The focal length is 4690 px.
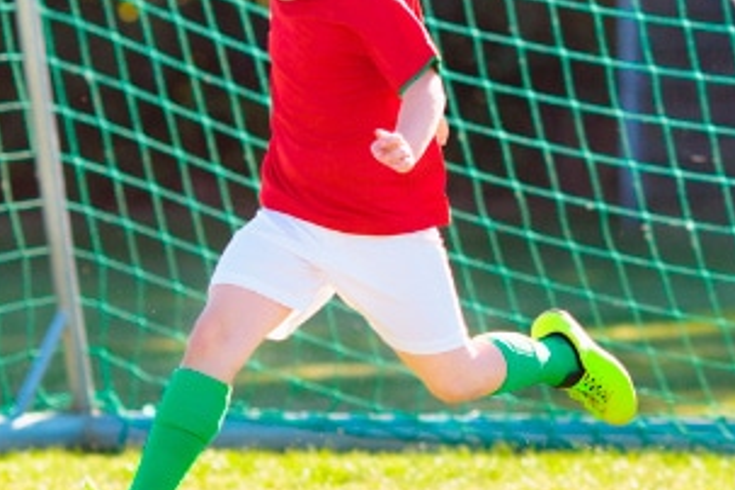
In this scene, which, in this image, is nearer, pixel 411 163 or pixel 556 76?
pixel 411 163

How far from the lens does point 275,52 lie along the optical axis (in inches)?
317

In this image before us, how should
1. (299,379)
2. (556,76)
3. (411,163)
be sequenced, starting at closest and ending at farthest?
(411,163), (299,379), (556,76)

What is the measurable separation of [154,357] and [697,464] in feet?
19.9

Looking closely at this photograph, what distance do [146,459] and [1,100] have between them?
22.7 meters

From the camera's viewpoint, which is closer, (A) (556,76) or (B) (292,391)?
(B) (292,391)

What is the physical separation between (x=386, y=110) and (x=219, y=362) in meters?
0.52

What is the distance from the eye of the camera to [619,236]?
2661 centimetres

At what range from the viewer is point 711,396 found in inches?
535

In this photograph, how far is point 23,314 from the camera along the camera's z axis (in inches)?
783

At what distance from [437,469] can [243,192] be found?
63.6ft

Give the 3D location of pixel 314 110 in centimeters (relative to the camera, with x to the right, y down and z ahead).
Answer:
(-9, -23, 797)

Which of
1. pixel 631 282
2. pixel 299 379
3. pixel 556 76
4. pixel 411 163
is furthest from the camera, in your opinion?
pixel 556 76

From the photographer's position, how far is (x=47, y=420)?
11713 millimetres

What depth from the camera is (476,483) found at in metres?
10.3

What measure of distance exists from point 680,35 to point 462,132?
277 centimetres

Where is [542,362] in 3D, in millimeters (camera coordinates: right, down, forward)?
(328, 221, 8834)

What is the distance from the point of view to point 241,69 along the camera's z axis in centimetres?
2802

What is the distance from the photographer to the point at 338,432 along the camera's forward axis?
1157cm

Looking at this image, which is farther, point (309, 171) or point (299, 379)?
point (299, 379)

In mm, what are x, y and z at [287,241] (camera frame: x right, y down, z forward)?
(-137, -6, 8031)

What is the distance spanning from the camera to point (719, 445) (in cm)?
1111

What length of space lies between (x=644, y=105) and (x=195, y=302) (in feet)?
23.0
